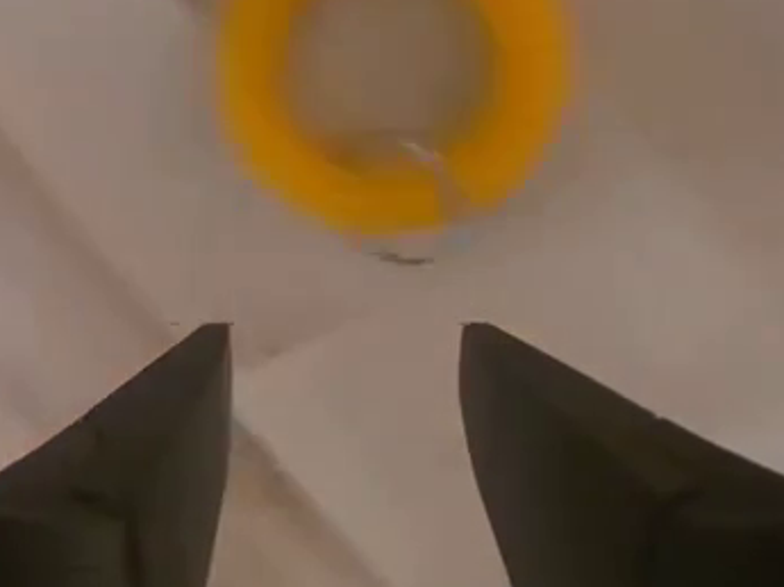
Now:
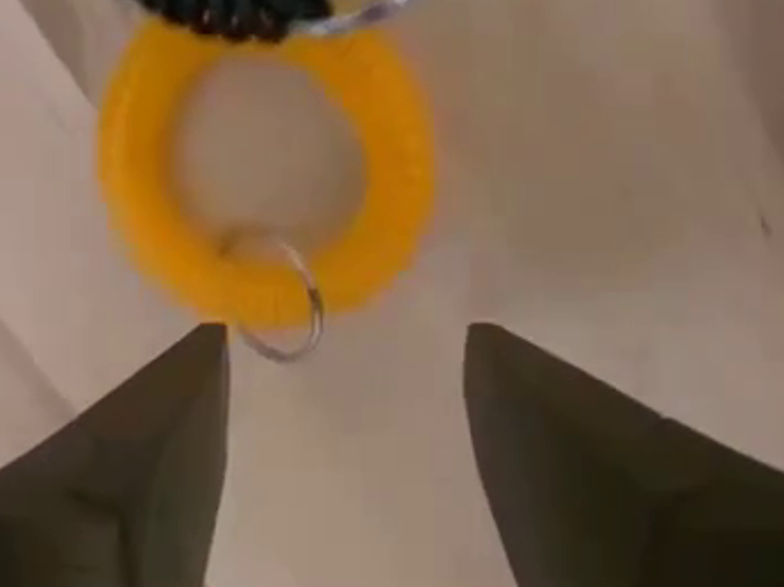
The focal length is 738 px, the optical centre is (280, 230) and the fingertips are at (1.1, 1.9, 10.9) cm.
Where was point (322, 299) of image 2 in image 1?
[455, 193]
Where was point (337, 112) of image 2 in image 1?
[467, 4]
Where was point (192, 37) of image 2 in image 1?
out of view
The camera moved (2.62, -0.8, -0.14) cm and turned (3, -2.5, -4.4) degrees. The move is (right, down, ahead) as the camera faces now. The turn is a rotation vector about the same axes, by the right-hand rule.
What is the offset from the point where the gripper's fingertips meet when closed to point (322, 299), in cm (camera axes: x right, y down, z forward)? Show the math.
Same point in image 1: (455, 193)
Lens distortion: small
Without the rotation = (455, 193) rotated by (-3, 2.5, 4.4) degrees = (490, 246)
Shift in x = 490 - 322 = 168 px
Pixels from centre = 490 - 280 = 210 px
Depth = (focal length · move right - pixels from centre · move ahead) / shift = (738 · 2.62 - 210 · (-0.14)) / 168 = (1933.56 - (-29.4)) / 168 = 1962.96 / 168 = 11.7 cm
Right of the camera = (x - centre x) · depth / focal length = (322 - 280) · 11.7 / 738 = 0.7 cm
Down from the camera = (y - centre y) · depth / focal length = (299 - 230) · 11.7 / 738 = 1.1 cm
From the fingertips = (right, down, depth) - fingertips = (0.7, 1.1, 11.7) - (1.1, 1.9, 10.9) = (-0.4, -0.8, 0.8) cm
Would the fingertips close on that exact spot? maybe
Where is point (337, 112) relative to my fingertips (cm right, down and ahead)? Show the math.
Same point in image 1: (467, 4)
Lens distortion: small
Without the rotation = (467, 4) rotated by (-3, 2.5, 4.4) degrees = (514, 59)
Shift in x = 514 - 337 = 177 px
Pixels from centre = 514 - 280 = 234 px
Depth = (focal length · move right - pixels from centre · move ahead) / shift = (738 · 2.62 - 234 · (-0.14)) / 177 = (1933.56 - (-32.76)) / 177 = 1966.32 / 177 = 11.1 cm
Right of the camera = (x - centre x) · depth / focal length = (337 - 280) · 11.1 / 738 = 0.9 cm
Down from the camera = (y - centre y) · depth / focal length = (112 - 230) · 11.1 / 738 = -1.8 cm
From the fingertips = (right, down, depth) - fingertips = (0.9, -1.8, 11.1) - (1.1, 1.9, 10.9) = (-0.2, -3.7, 0.2) cm
Would the fingertips close on that exact spot? no
